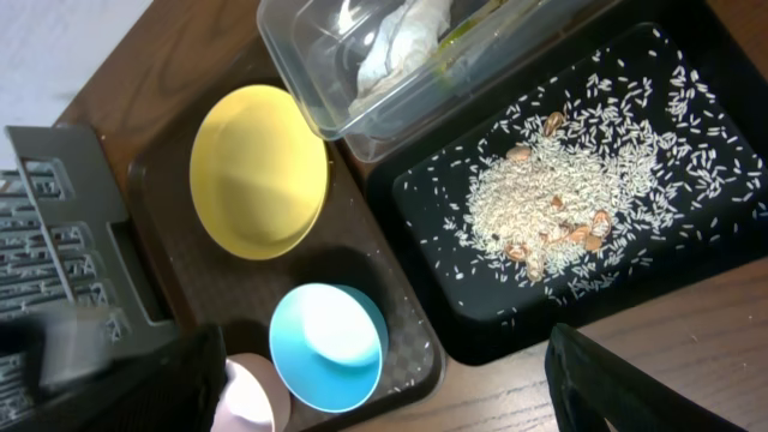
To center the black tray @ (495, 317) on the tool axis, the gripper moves 0.099 m to the right and 0.152 m down.
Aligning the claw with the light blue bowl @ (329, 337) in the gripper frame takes 0.055 m to the left and 0.214 m down.
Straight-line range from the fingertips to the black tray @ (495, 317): 0.271 m.
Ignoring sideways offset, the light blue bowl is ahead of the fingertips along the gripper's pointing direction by 0.244 m.
